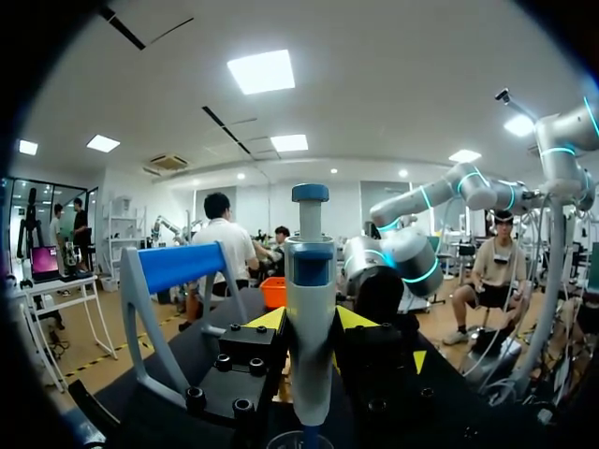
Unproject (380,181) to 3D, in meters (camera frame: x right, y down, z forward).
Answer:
(2.132, -1.568, 5.565)

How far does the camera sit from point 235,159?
12.747ft

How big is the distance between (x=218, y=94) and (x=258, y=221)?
164.55 inches

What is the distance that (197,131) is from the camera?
2.401 m

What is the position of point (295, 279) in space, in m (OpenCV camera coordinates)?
(-0.006, 0.021, 0.089)

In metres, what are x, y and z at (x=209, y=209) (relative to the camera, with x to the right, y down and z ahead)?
(-0.798, -0.201, 1.437)

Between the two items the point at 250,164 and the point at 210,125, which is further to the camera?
the point at 250,164

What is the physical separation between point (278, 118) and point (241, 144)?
107.5 centimetres

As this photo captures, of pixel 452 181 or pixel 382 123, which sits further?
pixel 382 123

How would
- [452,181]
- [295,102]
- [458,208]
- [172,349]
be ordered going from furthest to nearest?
[458,208] > [295,102] > [452,181] > [172,349]

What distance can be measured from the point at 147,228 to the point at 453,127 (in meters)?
6.826

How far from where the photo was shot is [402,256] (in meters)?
0.380

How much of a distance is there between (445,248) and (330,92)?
12.676 ft

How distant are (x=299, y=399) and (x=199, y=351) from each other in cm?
43.3

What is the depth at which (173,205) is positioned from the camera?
16.485 ft

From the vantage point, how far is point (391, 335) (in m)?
0.069

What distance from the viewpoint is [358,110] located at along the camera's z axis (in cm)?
226.9

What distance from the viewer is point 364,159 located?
394.6 cm

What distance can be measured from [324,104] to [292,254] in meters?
2.659

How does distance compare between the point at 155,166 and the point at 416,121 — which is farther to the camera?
the point at 155,166

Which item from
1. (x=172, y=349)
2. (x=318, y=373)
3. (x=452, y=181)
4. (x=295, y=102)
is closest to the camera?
(x=318, y=373)

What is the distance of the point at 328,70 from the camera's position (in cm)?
149.5

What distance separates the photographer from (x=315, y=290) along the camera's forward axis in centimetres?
8.7
